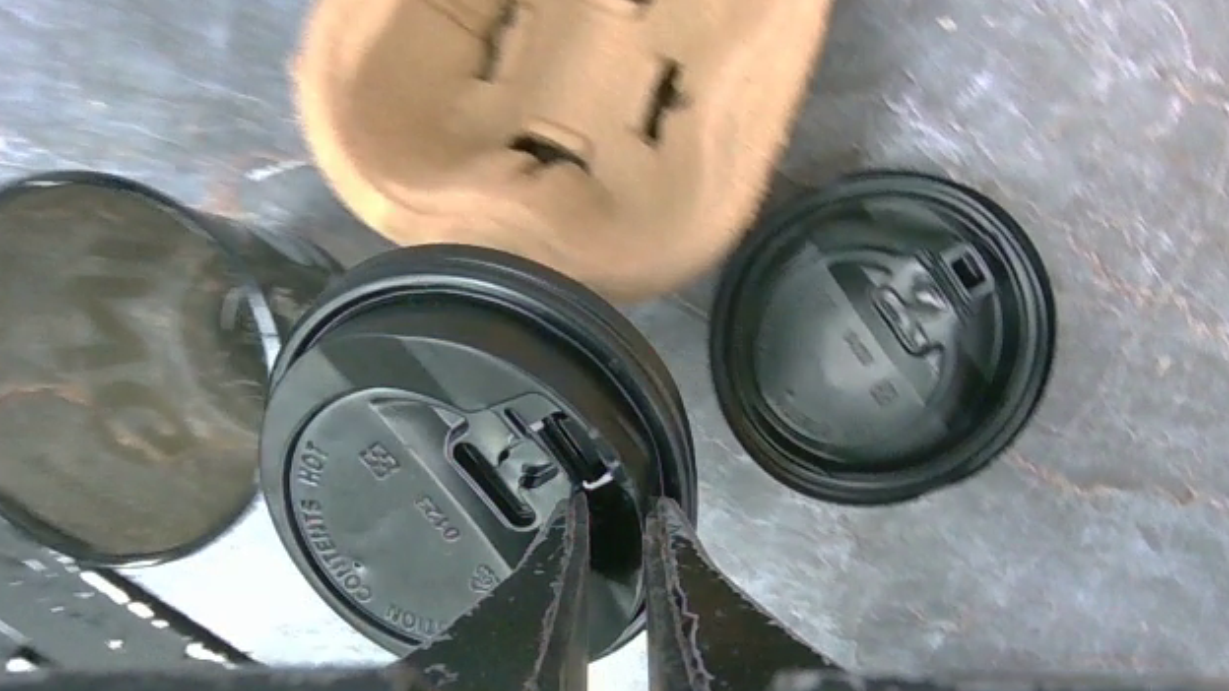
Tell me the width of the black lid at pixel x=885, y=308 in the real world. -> 9.4 centimetres.
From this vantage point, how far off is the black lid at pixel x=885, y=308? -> 24.3 centimetres.
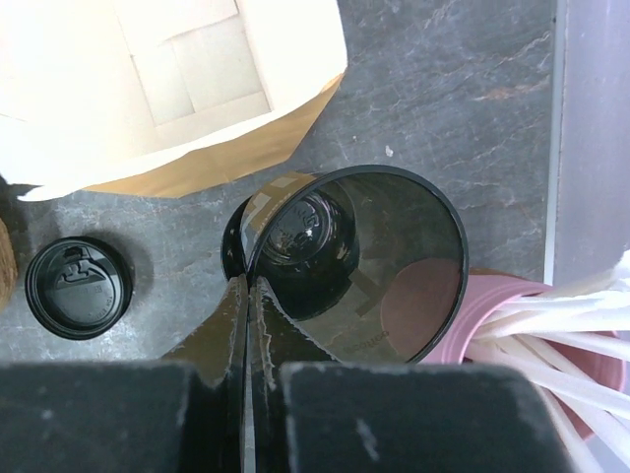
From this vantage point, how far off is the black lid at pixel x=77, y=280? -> 38.6 centimetres.
